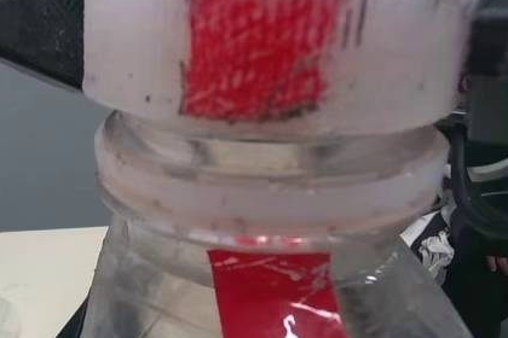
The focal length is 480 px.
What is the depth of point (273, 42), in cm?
5.3
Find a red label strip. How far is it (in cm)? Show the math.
Position in the image: (265, 3)
Endpoints: (190, 22), (331, 30)
Size in the image = √((331 − 190)² + (30 − 22)²) = 141 px
Physical size ≈ 1.6 cm
Depth = focal length × physical size ÷ size in the image = 480 × 1.6 ÷ 141 = 5.4 cm
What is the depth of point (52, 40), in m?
0.078
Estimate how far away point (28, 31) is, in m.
0.077
